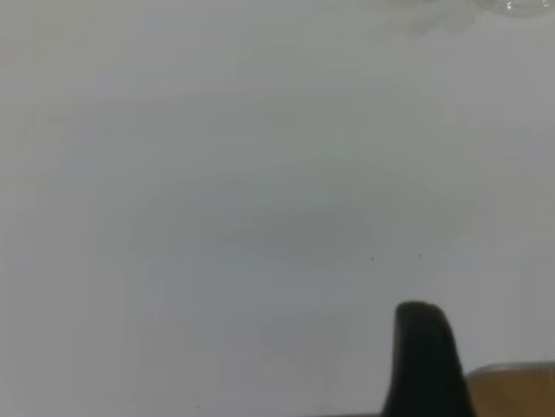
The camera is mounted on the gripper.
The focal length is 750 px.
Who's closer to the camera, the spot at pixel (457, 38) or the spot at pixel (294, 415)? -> the spot at pixel (294, 415)
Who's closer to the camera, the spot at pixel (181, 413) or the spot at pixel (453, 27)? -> the spot at pixel (181, 413)
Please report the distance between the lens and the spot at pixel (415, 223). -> 497mm
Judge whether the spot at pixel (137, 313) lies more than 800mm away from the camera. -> nope
